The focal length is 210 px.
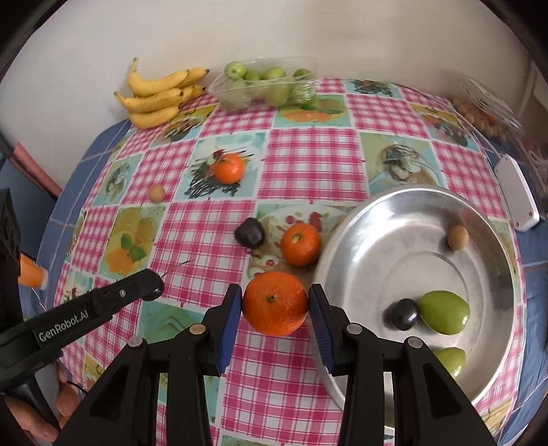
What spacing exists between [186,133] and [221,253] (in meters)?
0.25

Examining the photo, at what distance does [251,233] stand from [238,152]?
5.57 inches

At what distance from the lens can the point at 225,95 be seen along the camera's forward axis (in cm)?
27.5

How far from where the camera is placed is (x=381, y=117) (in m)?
0.26

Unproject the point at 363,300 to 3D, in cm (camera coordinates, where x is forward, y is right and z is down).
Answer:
(16.8, 8.0, 5.7)

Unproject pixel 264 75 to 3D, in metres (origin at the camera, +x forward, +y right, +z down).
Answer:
(0.313, -0.016, -0.302)

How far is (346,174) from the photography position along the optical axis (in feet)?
0.74

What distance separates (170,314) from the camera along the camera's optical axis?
0.634ft

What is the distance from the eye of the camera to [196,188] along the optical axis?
261 millimetres

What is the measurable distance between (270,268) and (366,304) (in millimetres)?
96

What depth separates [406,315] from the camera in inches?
5.37

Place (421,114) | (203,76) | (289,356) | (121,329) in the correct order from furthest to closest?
1. (203,76)
2. (421,114)
3. (121,329)
4. (289,356)

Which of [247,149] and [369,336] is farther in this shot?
[247,149]

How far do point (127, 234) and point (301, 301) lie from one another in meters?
0.27

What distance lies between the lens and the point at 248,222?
19.7 cm

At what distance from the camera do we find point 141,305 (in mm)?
203

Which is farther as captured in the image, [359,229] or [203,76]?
[203,76]

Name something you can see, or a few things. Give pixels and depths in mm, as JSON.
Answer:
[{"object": "plum", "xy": [249, 233], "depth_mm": 193}]
